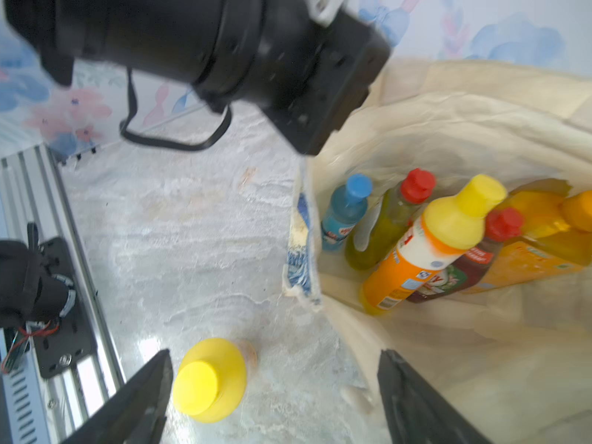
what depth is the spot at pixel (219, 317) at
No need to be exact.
about 39 cm
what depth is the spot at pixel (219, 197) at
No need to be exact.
about 48 cm
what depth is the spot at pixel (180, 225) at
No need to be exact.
about 45 cm
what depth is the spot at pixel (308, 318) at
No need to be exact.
about 40 cm
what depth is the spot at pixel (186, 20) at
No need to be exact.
about 9 cm
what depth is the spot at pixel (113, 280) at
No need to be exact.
about 40 cm
